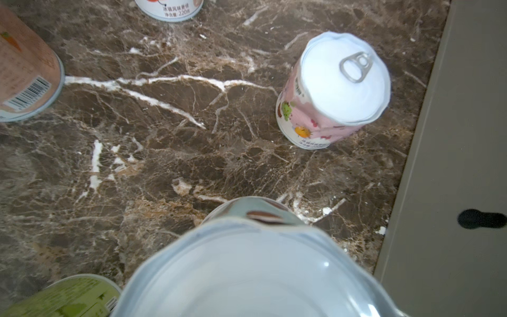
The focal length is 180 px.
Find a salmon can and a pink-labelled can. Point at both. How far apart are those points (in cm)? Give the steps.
Salmon can: pixel (173, 12), depth ≈ 18.0 cm
Pink-labelled can: pixel (335, 96), depth ≈ 13.0 cm
Offset in the image plane ≈ 17.1 cm
Depth offset = 18.0 − 13.0 = 5.0 cm
Straight-line distance = √(offset in the image plane² + depth offset²) = √(17.1² + 5.0²) = 17.8 cm
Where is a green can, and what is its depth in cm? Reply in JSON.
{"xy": [83, 295], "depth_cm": 11.0}
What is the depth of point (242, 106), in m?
0.18
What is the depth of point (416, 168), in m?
0.19
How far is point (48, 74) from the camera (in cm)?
14.4
